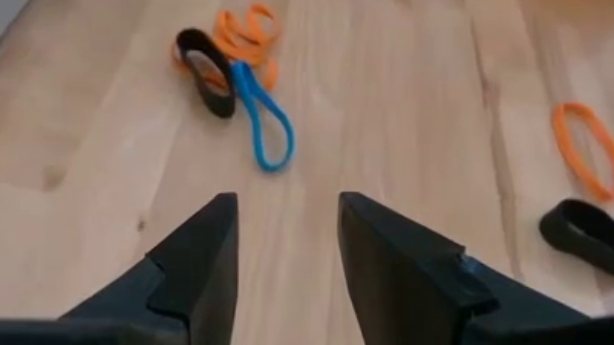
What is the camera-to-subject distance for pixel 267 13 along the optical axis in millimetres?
324

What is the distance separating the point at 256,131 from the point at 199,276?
213mm

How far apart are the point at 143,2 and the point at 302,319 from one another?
23.3 centimetres

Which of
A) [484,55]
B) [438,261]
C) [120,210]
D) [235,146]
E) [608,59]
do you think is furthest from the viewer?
[608,59]

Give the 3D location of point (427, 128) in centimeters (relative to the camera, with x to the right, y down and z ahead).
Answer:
(7.4, -2.8, 31.9)

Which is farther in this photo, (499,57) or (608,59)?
(608,59)

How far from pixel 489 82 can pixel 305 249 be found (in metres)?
0.19

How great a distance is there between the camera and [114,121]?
10.39 inches

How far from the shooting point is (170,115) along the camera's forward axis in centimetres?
27.6

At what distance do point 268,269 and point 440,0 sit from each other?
276 mm

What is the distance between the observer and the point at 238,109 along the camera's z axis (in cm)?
29.1

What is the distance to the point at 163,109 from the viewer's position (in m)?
0.28

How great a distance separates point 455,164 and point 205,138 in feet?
0.49

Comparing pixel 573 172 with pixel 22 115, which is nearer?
pixel 22 115

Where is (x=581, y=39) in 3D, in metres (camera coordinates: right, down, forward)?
(0.216, -0.107, 0.417)

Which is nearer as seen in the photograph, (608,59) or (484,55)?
(484,55)

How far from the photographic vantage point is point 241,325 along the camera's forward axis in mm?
222

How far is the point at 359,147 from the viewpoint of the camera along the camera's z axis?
297 millimetres

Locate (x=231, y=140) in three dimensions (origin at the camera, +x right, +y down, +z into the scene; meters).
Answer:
(-0.043, -0.018, 0.277)

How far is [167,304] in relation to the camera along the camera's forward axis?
6.0 cm

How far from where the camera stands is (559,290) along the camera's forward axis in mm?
275

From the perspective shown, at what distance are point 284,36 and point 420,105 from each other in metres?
0.10

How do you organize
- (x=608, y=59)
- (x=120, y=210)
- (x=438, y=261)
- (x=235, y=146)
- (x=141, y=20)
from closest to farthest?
(x=438, y=261), (x=120, y=210), (x=235, y=146), (x=141, y=20), (x=608, y=59)
